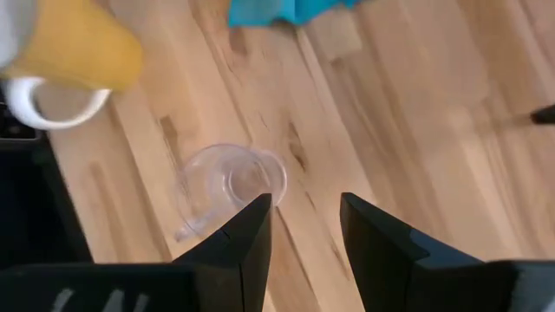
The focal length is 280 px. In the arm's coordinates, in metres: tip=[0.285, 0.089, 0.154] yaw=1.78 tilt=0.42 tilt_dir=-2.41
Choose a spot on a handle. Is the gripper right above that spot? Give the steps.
Handle: at (20, 86)
Going straight down, the gripper lands at: (331, 177)
Gap right in the picture ≈ -0.223 m
Gap up in the picture ≈ 0.072 m
Picture right, in the arm's axes = (cos(yaw), sin(yaw)) = (cos(1.78), sin(1.78)) = (-0.208, 0.978)
Picture up, in the arm's axes = (-sin(yaw), cos(yaw)) = (-0.978, -0.208)
Move = gap right × picture right + gap up × picture up = -0.223 × (-0.208, 0.978) + 0.072 × (-0.978, -0.208) = (-0.024, -0.233) m
Target = tip + move = (0.285, 0.089) + (-0.024, -0.233) = (0.261, -0.144) m
Length of the move = √((-0.024)² + (-0.233)²) = 0.234 m
Lined up (within 0.02 m)? 0.234 ≥ 0.02, so no
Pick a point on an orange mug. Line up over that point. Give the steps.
Orange mug: at (68, 46)
Going straight down, the gripper lands at: (331, 177)
Gap right in the picture ≈ -0.195 m
Gap up in the picture ≈ 0.105 m
Picture right, in the arm's axes = (cos(yaw), sin(yaw)) = (cos(1.78), sin(1.78)) = (-0.208, 0.978)
Picture up, in the arm's axes = (-sin(yaw), cos(yaw)) = (-0.978, -0.208)
Move = gap right × picture right + gap up × picture up = -0.195 × (-0.208, 0.978) + 0.105 × (-0.978, -0.208) = (-0.062, -0.213) m
Target = tip + move = (0.285, 0.089) + (-0.062, -0.213) = (0.223, -0.124) m
Length of the move = √((-0.062)² + (-0.213)²) = 0.222 m
Lined up before moving (within 0.02 m)? 0.222 ≥ 0.02, so no
